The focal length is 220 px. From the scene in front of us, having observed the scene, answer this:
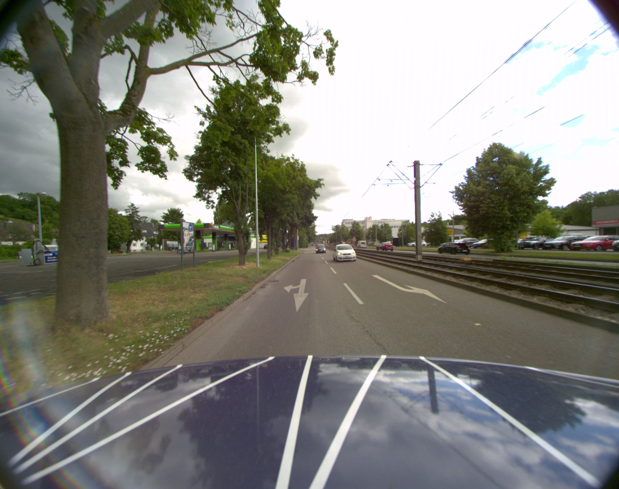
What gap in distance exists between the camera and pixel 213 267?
12138 millimetres

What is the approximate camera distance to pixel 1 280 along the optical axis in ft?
31.9

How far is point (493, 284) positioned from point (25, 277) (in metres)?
20.3

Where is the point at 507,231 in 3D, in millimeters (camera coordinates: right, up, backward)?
(20275, 1579, -22397)

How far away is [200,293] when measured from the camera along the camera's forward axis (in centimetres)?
676

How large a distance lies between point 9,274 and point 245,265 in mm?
11799

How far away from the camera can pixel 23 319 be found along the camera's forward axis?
13.1ft

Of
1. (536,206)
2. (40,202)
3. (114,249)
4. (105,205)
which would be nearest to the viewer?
(40,202)

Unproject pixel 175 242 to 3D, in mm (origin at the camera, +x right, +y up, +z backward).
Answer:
(-39577, 1264, -63514)

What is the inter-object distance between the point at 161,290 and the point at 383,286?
7583 mm

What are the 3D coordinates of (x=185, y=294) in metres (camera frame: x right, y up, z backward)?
(-3.78, -1.43, -6.54)

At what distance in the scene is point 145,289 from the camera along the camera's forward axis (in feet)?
22.4

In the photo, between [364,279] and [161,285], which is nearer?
[161,285]

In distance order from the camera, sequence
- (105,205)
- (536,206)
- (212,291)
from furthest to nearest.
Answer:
(105,205) > (536,206) > (212,291)

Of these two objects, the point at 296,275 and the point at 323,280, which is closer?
the point at 323,280

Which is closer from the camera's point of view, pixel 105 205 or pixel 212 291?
pixel 212 291

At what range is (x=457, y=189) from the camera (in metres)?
24.9

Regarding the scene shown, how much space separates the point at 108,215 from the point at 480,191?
85967 millimetres

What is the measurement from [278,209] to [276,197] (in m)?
1.47

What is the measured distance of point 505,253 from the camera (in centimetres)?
2233

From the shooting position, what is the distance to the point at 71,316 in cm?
322

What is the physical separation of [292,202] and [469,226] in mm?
22268

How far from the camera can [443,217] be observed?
43783mm
